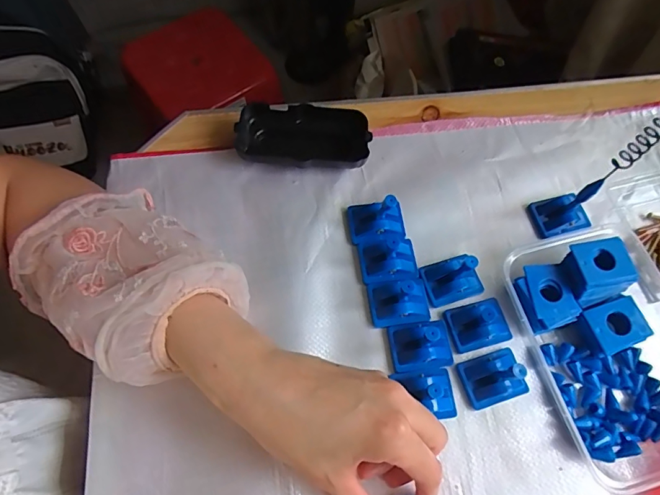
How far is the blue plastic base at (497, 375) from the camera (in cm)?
31.4
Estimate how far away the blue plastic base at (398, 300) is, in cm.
33.4
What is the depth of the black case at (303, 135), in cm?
38.2
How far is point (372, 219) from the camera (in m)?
0.330
